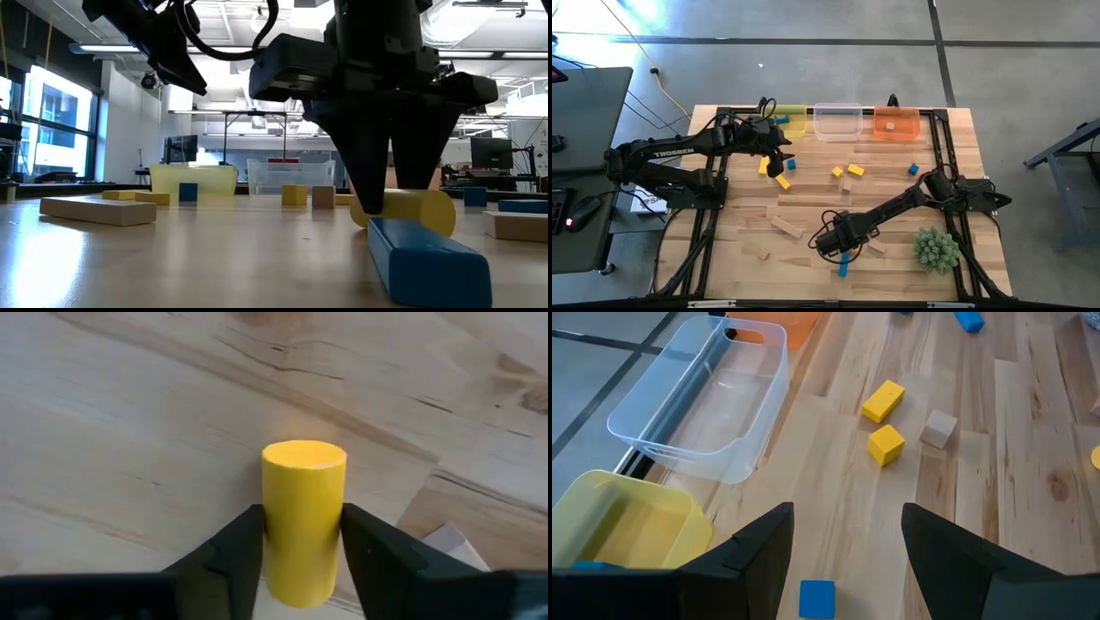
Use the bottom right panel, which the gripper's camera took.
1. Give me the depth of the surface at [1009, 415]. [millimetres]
The surface at [1009, 415] sits about 360 mm away.
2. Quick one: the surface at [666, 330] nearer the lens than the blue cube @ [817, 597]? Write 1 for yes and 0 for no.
0
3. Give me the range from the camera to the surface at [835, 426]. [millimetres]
The surface at [835, 426] sits about 362 mm away.
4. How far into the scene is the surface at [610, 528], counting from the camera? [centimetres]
Close to 30.1 cm.
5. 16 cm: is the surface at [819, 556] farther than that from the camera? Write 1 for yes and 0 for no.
1
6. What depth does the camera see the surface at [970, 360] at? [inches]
It's about 16.2 in away.
